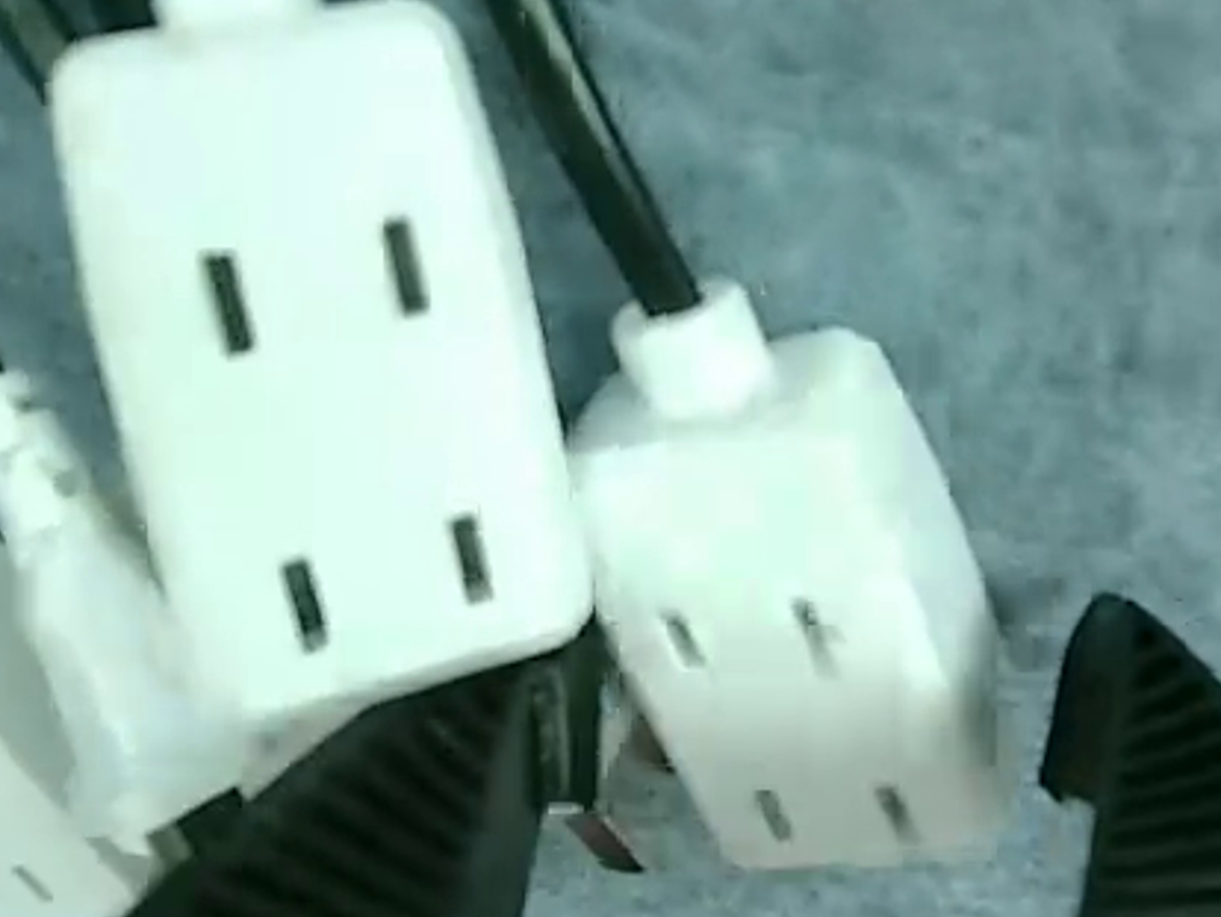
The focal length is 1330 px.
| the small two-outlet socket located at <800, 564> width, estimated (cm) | 3.4 |
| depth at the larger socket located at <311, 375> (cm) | 9.6 |
